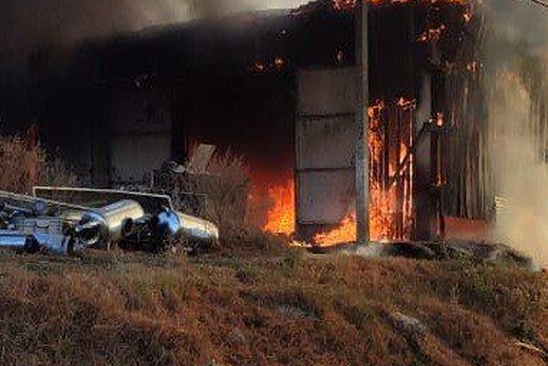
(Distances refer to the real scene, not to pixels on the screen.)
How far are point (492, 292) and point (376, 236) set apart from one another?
649 centimetres

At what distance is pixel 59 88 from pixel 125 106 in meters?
1.67

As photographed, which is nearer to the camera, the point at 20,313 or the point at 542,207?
the point at 20,313

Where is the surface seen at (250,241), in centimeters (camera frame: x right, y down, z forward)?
(-42, 107, 1857)

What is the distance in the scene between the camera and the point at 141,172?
24011 millimetres

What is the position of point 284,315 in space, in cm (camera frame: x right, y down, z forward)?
(13, 148, 1141)

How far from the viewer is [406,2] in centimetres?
2123

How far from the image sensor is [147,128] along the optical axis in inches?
956

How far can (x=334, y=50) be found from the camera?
22.1 metres

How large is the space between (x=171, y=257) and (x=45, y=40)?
39.2ft

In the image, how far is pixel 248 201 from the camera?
21508mm

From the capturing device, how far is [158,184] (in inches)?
781

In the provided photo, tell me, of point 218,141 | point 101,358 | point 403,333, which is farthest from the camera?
point 218,141

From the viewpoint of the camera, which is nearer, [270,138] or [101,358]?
[101,358]

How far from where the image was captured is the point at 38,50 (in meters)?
24.8

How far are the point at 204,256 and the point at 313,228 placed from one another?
6.42 m

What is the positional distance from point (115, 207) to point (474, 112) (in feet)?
32.4

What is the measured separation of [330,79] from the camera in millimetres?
22422

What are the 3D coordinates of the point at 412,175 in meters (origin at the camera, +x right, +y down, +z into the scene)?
(2.96, -0.15, 21.24)

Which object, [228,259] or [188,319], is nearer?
[188,319]

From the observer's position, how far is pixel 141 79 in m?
24.0

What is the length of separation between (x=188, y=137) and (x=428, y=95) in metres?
5.80

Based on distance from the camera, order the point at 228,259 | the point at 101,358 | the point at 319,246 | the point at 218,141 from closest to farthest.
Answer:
the point at 101,358 → the point at 228,259 → the point at 319,246 → the point at 218,141
